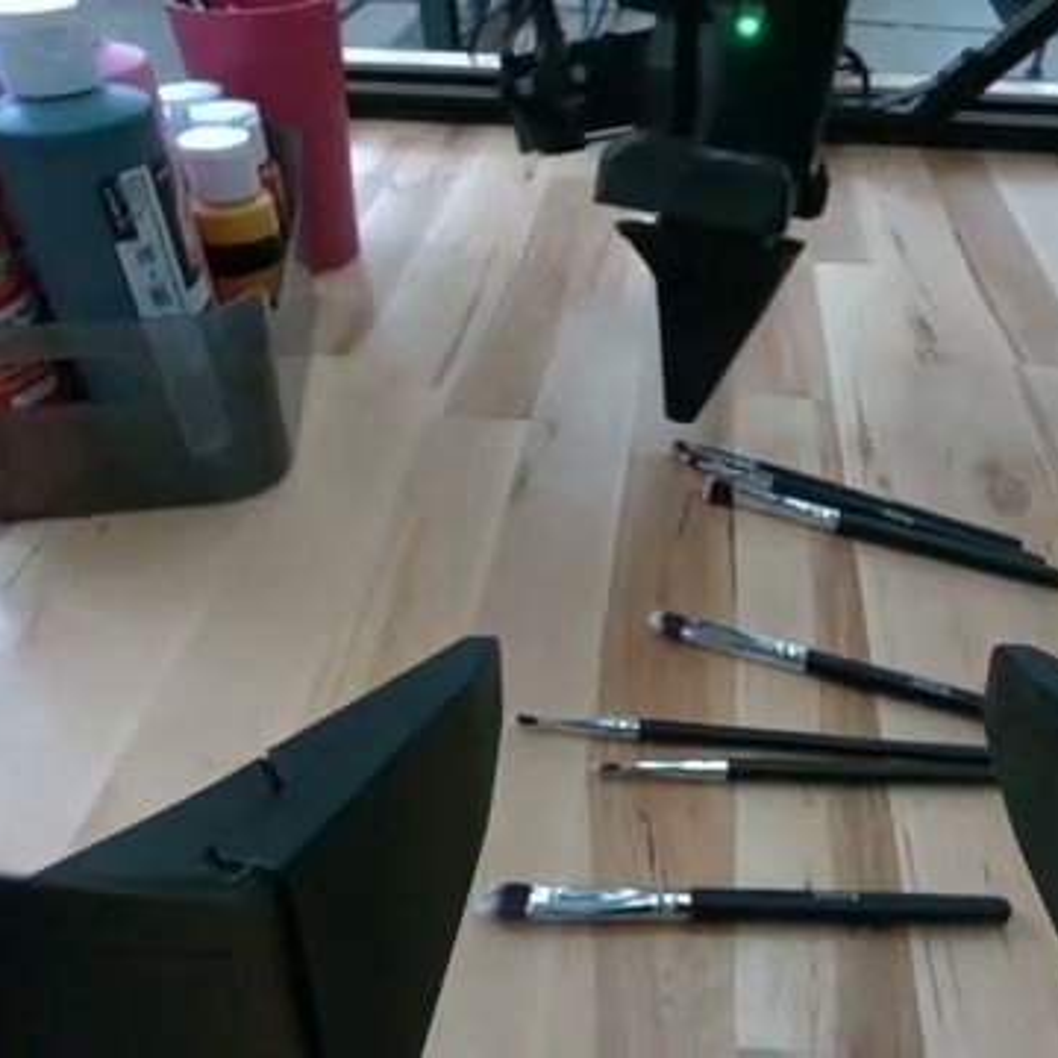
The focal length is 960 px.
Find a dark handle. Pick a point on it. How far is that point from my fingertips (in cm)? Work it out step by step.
Where the fingertips would meet: pixel (749, 704), depth ≈ 11.0 cm
Dark handle: pixel (724, 906), depth ≈ 24.3 cm
Ahead = object depth - fingertip depth = 24.3 - 11.0 = 13.3 cm
Right of the fingertips ≈ 0.6 cm
Down from the fingertips ≈ 7.5 cm
Straight-line distance = √(ahead² + right² + down²) = √(13.3² + 0.6² + 7.5²) = 15.3 cm
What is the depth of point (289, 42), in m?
0.433
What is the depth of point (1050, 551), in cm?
35.9
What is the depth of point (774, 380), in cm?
44.5
